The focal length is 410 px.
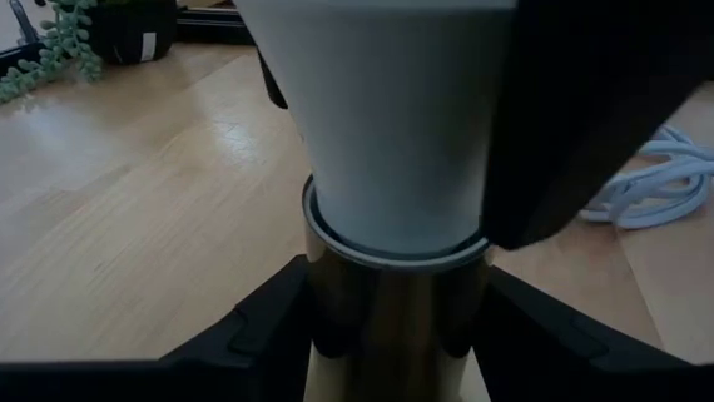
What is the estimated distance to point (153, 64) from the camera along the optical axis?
39.1 centimetres

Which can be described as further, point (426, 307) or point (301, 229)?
point (301, 229)

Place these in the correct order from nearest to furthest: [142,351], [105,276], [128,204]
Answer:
[142,351] < [105,276] < [128,204]

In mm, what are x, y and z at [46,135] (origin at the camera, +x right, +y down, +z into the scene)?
(-208, -44, 267)

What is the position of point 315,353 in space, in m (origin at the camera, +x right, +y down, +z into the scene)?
(-0.010, 0.037, 0.096)

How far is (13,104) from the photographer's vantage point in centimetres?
31.1

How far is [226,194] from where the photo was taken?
0.695 ft

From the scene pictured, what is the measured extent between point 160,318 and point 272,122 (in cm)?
17.0

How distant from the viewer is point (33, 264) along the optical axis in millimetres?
168

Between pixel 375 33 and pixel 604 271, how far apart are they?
167 millimetres

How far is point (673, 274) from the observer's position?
16.7cm

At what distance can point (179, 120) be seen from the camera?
11.27 inches

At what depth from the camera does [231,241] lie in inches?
7.16

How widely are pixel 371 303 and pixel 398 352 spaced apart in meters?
0.015

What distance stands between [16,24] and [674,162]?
691mm

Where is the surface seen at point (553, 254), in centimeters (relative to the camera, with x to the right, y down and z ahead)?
(8.5, 2.3, 17.7)

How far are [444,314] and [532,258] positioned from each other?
11.5 centimetres

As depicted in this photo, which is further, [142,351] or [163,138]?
[163,138]

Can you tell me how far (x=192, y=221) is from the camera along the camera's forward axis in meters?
0.194

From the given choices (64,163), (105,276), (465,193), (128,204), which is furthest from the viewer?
(64,163)

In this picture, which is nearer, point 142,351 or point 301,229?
point 142,351

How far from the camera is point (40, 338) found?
13.9cm
